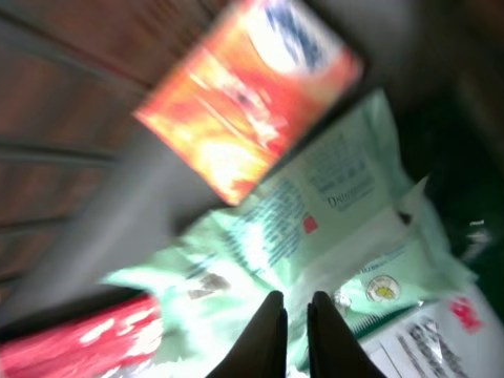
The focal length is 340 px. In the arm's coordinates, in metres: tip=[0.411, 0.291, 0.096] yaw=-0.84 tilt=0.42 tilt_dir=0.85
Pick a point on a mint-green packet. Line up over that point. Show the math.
Mint-green packet: pixel (315, 225)
Where the gripper would land: (296, 272)
Gap right in the picture ≈ 0.007 m
Gap up in the picture ≈ 0.018 m
Picture right, in the arm's axes = (cos(yaw), sin(yaw)) = (cos(-0.84), sin(-0.84)) = (0.667, -0.745)
Picture up, in the arm's axes = (-sin(yaw), cos(yaw)) = (0.745, 0.667)
Move = gap right × picture right + gap up × picture up = 0.007 × (0.667, -0.745) + 0.018 × (0.745, 0.667) = (0.018, 0.007) m
New position = tip + move = (0.411, 0.291) + (0.018, 0.007) = (0.429, 0.298) m
Length of the move = √(0.018² + 0.007²) = 0.019 m
Lined up already (within 0.02 m)? 0.019 < 0.02, so yes
